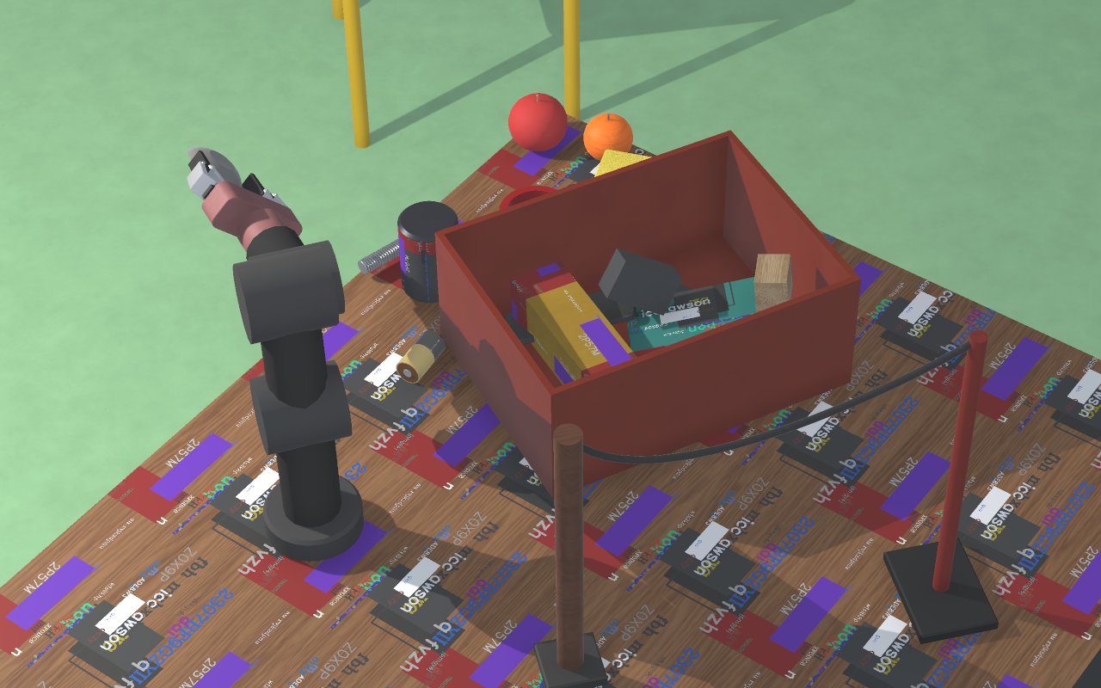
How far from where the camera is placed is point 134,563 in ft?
9.237

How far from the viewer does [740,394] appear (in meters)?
2.917

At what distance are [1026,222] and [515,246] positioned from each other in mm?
1561

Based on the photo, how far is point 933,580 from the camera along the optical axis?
2751mm

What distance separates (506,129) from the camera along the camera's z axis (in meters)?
4.507

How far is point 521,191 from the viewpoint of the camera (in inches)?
126.71

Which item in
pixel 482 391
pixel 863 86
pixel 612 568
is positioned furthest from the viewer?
pixel 863 86

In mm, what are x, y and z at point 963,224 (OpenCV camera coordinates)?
(710, -205, 4313)

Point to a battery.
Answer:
[421,357]

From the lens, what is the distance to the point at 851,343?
116.33 inches

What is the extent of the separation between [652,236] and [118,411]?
1.241 m

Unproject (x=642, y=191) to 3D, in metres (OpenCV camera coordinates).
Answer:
(0.112, -0.186, 3.058)

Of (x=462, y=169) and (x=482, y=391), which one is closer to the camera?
(x=482, y=391)

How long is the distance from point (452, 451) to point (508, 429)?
0.071m

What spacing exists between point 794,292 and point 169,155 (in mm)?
1746

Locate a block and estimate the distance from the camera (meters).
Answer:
[640,281], 2.944 meters

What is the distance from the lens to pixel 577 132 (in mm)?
3337

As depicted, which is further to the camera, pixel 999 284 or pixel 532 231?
pixel 999 284

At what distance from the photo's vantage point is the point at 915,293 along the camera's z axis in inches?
122.46
